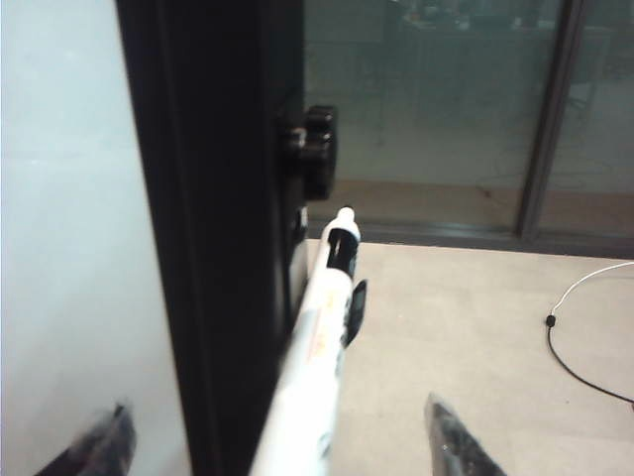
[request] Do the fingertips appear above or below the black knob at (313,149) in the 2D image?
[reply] Below.
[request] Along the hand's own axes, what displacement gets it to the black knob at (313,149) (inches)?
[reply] Right 0.3 inches, up 1.9 inches and forward 1.0 inches.
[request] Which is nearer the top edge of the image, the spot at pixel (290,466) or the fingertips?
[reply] The fingertips.
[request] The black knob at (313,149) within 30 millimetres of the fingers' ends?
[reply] No.
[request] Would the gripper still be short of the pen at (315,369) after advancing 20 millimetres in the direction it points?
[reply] No.
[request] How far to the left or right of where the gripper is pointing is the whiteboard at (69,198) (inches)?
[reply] Left 2.2 inches.
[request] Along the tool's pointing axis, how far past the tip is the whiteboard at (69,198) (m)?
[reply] 0.040 metres.
